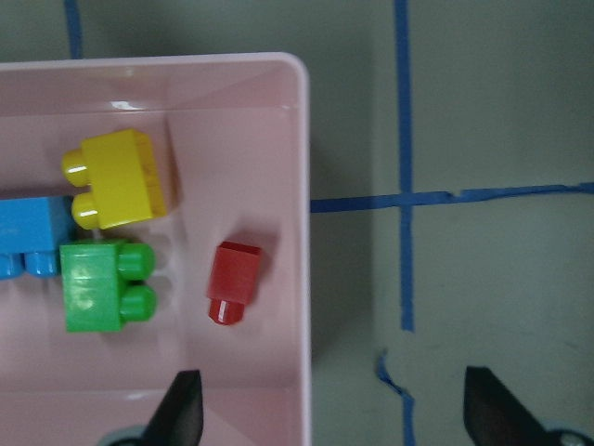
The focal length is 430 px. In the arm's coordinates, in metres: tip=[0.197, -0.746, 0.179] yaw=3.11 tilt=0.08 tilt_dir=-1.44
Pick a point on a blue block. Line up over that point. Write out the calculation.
Blue block: pixel (35, 225)
Where the gripper would land: (318, 289)
Gap right in the picture ≈ -0.195 m
Gap up in the picture ≈ 0.057 m
Picture right, in the arm's axes = (cos(yaw), sin(yaw)) = (cos(3.11), sin(3.11)) = (-1.000, 0.032)
Picture up, in the arm's axes = (-sin(yaw), cos(yaw)) = (-0.032, -1.000)
Move = gap right × picture right + gap up × picture up = -0.195 × (-1.000, 0.032) + 0.057 × (-0.032, -1.000) = (0.193, -0.063) m
New position = tip + move = (0.197, -0.746) + (0.193, -0.063) = (0.390, -0.809) m
Length of the move = √(0.193² + (-0.063)²) = 0.203 m
Lined up already (within 0.02 m)? 0.203 ≥ 0.02, so no
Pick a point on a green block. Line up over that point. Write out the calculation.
Green block: pixel (104, 299)
Where the gripper would land: (318, 289)
Gap right in the picture ≈ -0.152 m
Gap up in the picture ≈ 0.003 m
Picture right, in the arm's axes = (cos(yaw), sin(yaw)) = (cos(3.11), sin(3.11)) = (-1.000, 0.032)
Picture up, in the arm's axes = (-sin(yaw), cos(yaw)) = (-0.032, -1.000)
Move = gap right × picture right + gap up × picture up = -0.152 × (-1.000, 0.032) + 0.003 × (-0.032, -1.000) = (0.152, -0.008) m
New position = tip + move = (0.197, -0.746) + (0.152, -0.008) = (0.349, -0.754) m
Length of the move = √(0.152² + (-0.008)²) = 0.152 m
Lined up already (within 0.02 m)? 0.152 ≥ 0.02, so no
